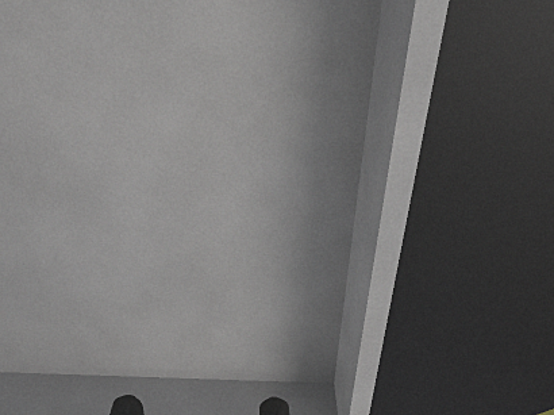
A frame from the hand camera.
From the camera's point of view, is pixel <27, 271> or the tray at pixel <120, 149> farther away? pixel <27, 271>
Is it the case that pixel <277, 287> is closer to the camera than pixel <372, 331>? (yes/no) no
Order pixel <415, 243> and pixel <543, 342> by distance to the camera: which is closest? pixel <415, 243>
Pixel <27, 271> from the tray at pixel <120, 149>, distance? approximately 6.6 cm
